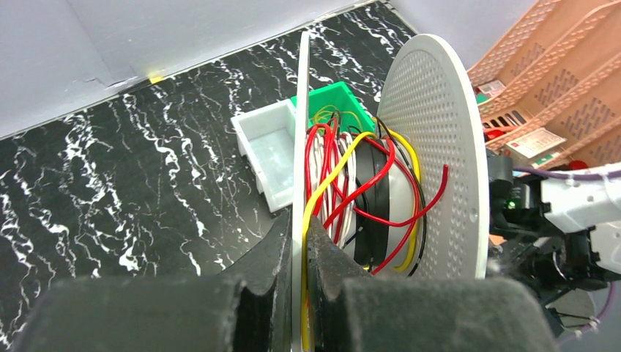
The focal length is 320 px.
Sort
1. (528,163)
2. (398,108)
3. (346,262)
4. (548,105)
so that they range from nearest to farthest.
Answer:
(346,262)
(398,108)
(528,163)
(548,105)

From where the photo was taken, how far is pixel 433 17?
2.773 feet

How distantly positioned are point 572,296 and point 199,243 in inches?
26.41

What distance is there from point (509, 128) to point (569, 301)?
366 millimetres

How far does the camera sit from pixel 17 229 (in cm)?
52.9

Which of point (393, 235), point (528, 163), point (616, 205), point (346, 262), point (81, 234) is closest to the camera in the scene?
point (346, 262)

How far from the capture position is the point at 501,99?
68.8 cm

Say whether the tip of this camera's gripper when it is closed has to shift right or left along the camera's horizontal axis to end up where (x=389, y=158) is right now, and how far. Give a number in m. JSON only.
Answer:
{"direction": "right", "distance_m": 0.046}

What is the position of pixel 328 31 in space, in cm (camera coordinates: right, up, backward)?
(6.2, 38.5, -82.3)

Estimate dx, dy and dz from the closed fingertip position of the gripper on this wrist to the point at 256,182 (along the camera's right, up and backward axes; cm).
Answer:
(-8.6, 1.1, -43.4)

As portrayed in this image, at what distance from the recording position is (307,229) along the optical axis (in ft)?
0.38

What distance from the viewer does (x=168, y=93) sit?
687 mm

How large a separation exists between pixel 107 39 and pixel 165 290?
2.396ft

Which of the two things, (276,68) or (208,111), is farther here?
(276,68)

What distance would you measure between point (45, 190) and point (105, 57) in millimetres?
279

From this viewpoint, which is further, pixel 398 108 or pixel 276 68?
pixel 276 68

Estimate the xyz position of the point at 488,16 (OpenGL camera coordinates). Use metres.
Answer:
(0.426, 0.377, -0.726)

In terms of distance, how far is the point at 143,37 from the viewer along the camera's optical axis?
2.088ft

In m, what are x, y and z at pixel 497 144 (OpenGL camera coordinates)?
(0.400, 0.071, -0.652)

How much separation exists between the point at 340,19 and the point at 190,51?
1.331ft

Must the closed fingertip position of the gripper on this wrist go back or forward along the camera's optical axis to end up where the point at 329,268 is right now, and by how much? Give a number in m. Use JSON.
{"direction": "back", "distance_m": 0.069}

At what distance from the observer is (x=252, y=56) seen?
75.8 centimetres

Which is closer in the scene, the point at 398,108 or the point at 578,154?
the point at 398,108

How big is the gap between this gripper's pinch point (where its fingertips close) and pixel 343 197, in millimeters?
23

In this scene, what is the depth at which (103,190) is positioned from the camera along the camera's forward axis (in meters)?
0.57

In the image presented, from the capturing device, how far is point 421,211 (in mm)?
148

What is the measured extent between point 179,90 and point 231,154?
204 mm
